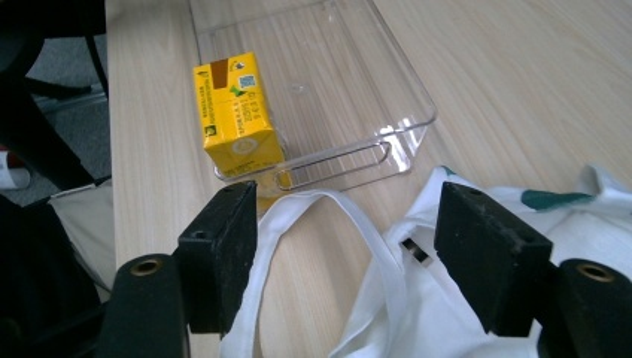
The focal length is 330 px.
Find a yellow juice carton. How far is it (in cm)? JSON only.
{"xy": [242, 146], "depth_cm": 18.7}
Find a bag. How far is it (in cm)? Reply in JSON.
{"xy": [413, 319], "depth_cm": 20.9}
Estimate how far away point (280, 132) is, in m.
0.317
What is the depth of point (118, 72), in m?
0.369
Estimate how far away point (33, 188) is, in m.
1.036
